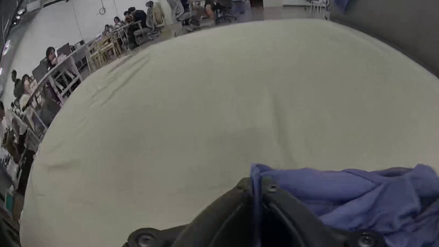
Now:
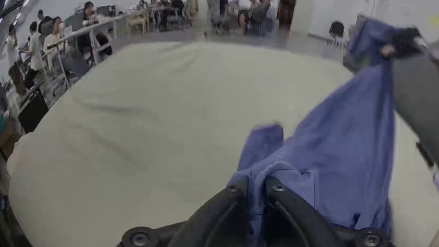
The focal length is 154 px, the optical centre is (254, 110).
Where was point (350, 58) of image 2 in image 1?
[336, 10]
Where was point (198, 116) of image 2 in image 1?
[125, 154]
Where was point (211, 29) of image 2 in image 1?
[181, 29]
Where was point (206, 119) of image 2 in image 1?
[135, 156]
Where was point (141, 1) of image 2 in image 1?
[106, 26]
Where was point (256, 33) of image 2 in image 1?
[228, 19]
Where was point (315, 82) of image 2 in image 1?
[302, 45]
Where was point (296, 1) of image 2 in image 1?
out of view
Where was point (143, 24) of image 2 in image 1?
[113, 47]
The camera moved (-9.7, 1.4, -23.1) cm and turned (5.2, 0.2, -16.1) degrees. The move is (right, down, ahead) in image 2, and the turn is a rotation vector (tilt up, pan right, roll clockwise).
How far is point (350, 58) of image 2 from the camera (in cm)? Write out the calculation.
In image 1: (336, 10)
Lens distortion: too large to triangulate
Depth by eye ≈ 115.9 cm
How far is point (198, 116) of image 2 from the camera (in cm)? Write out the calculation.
In image 1: (125, 154)
Lens distortion: too large to triangulate
Depth by eye ≈ 44.8 cm
